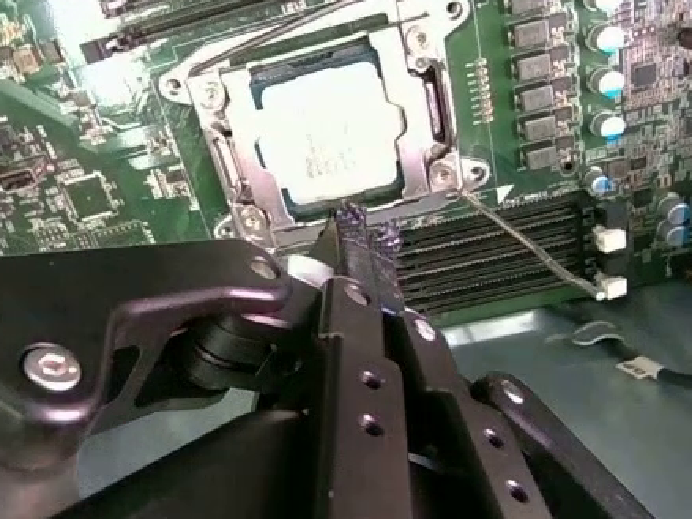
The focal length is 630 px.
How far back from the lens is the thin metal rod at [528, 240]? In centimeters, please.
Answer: Its depth is about 23.9 centimeters.
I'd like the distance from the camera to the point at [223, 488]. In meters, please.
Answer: Around 0.069 meters.
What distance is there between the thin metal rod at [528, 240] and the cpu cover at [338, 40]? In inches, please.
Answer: Just about 4.0 inches.
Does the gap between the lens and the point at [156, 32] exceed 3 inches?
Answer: Yes.
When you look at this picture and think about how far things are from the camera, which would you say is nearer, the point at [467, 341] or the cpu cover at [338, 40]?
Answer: The cpu cover at [338, 40] is nearer the lens.
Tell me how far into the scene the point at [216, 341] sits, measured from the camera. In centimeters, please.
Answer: Looks like 10.4 centimeters.
